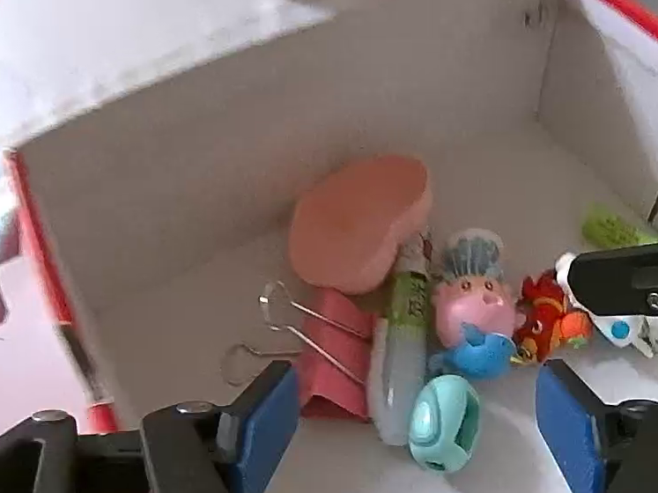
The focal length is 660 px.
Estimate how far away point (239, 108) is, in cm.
26.0
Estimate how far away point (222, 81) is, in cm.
24.7
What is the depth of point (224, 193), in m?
0.281
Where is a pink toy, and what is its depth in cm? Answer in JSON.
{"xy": [349, 228], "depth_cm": 28.7}
